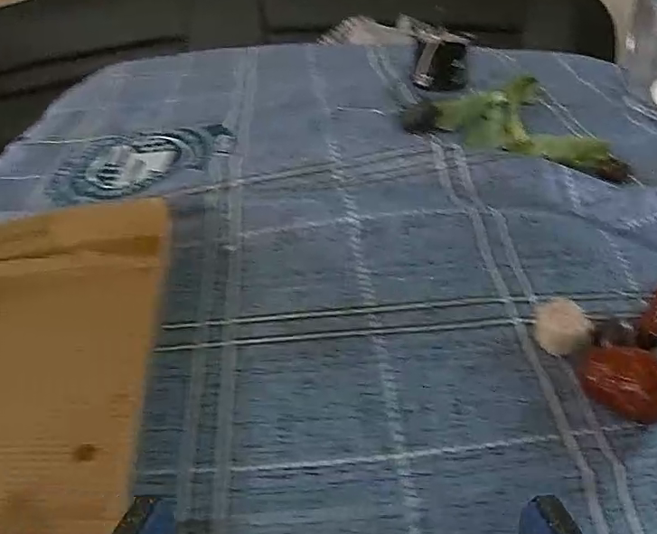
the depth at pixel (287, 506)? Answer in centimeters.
18.5 cm
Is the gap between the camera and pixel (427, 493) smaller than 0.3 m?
Yes
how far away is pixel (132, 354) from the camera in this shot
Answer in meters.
0.247 m
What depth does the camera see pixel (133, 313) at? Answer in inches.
10.7 in
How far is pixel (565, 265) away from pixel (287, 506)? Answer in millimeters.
204 mm
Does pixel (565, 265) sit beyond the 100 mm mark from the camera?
Yes
